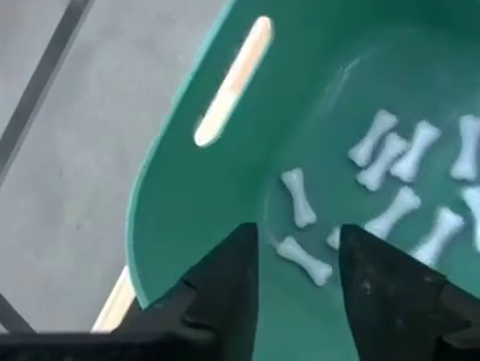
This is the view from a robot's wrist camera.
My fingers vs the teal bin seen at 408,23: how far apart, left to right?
right 50mm
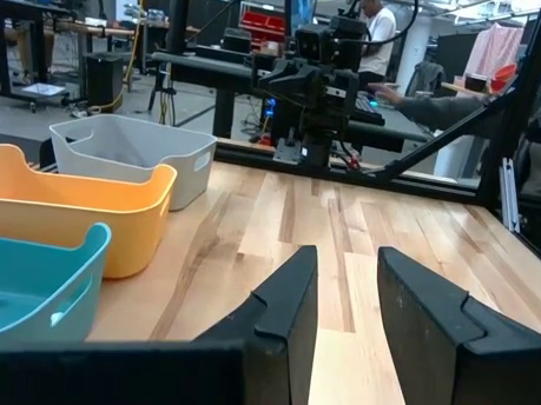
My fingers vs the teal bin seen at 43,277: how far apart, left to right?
left 233mm
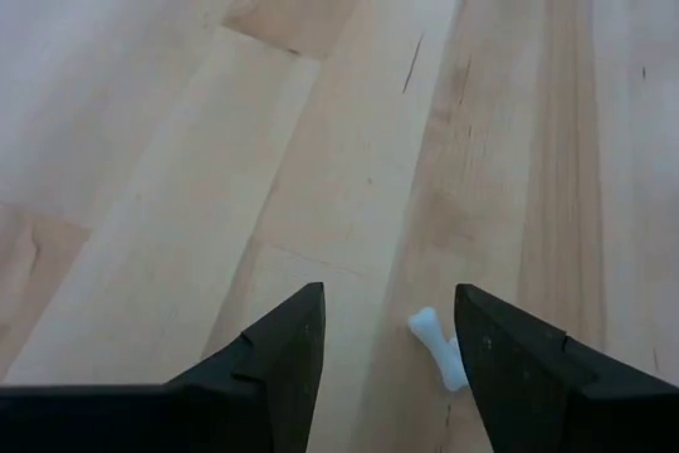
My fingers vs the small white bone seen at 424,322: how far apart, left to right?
right 12mm
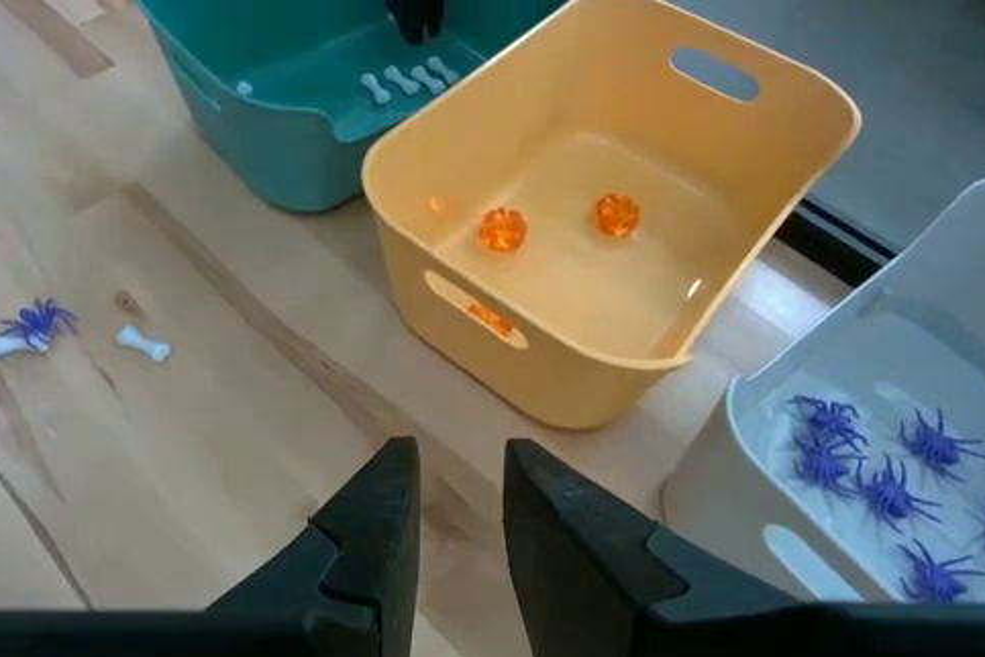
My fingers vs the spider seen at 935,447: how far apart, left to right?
right 217mm
